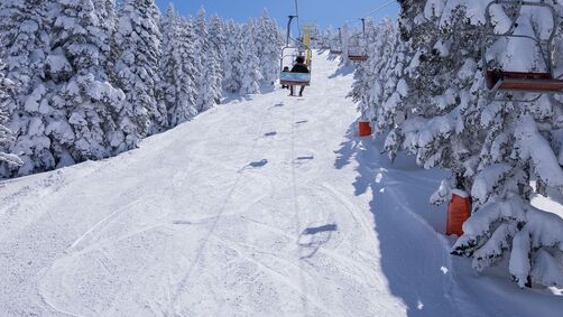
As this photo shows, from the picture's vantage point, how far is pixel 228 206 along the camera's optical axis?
52.0 feet

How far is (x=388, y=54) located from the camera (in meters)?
27.7

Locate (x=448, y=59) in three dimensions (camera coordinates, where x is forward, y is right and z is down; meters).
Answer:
(12.91, 5.21, -3.07)

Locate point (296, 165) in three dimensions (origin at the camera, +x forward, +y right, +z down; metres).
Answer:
(22.37, 0.85, 0.38)

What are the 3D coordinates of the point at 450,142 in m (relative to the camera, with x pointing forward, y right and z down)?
(12.50, 5.16, -0.47)

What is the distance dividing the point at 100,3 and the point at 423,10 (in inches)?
940

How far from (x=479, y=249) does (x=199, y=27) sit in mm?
61020

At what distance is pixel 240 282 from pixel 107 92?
21.2 meters

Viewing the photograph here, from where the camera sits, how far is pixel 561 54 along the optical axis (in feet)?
30.2

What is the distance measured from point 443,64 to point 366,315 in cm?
848

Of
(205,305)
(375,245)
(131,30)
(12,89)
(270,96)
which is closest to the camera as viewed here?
(205,305)

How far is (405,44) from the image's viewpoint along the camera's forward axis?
857 inches

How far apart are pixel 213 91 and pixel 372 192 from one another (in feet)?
141

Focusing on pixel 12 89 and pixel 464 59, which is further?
pixel 12 89

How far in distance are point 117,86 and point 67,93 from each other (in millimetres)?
4752

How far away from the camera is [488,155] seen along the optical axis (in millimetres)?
9702

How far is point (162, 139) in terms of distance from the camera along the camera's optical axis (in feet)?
104

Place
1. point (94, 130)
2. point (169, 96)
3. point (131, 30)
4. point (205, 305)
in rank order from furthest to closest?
point (169, 96) → point (131, 30) → point (94, 130) → point (205, 305)

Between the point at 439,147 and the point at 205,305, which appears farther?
the point at 439,147

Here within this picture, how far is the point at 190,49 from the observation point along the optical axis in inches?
1798

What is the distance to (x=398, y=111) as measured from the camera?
21.4 m

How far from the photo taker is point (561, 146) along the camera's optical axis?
876 cm

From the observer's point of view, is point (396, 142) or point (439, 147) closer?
point (439, 147)
